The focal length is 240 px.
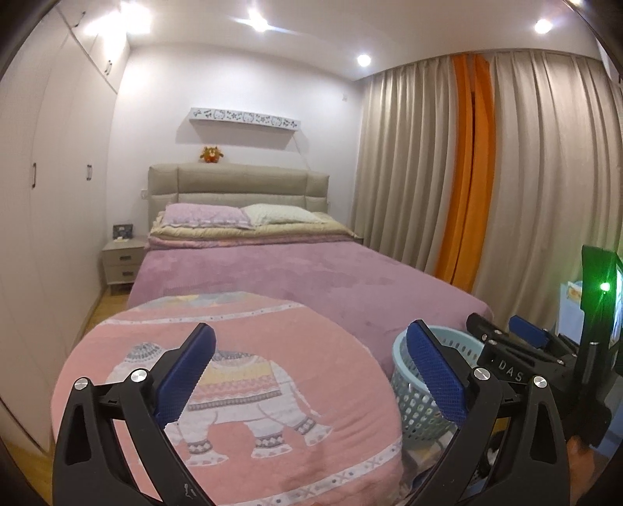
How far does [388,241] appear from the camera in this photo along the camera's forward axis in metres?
2.403

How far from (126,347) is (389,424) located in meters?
0.445

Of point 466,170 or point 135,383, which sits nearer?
point 135,383

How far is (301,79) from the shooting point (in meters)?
2.132

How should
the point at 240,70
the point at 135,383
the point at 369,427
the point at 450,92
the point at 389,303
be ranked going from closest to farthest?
1. the point at 135,383
2. the point at 369,427
3. the point at 389,303
4. the point at 450,92
5. the point at 240,70

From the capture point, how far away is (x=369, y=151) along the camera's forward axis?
99.40 inches

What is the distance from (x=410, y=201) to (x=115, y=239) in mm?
2854

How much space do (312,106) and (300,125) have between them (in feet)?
1.085

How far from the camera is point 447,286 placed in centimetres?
129.7

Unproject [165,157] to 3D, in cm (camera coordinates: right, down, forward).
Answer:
(-137.0, -94.7, 178.9)

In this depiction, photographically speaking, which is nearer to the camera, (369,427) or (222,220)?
(369,427)

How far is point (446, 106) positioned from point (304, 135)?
5.004 ft

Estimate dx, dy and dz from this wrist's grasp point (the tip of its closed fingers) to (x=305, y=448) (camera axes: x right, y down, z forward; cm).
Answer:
(-0.8, 19.7, 9.5)

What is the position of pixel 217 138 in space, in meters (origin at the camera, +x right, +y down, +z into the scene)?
(-0.916, -1.164, 1.978)

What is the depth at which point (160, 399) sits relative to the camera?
56 mm

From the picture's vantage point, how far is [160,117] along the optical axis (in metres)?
1.620

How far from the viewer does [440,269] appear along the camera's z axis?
1.891 metres

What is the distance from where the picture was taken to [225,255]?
4.617ft

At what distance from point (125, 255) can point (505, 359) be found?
2.241m

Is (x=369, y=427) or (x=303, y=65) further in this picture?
(x=303, y=65)

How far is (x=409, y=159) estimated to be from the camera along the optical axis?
202.5 cm

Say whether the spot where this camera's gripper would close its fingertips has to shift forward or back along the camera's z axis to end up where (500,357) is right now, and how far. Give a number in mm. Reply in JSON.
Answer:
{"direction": "back", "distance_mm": 25}

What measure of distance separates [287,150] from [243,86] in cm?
86.8

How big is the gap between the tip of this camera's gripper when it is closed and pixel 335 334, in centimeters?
35.2

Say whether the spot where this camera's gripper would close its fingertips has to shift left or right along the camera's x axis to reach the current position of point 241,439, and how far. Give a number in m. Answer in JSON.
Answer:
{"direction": "left", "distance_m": 0.088}

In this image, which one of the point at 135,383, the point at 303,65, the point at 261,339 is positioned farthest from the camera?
the point at 303,65

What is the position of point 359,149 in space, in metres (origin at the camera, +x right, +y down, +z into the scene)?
(0.591, -1.364, 2.727)
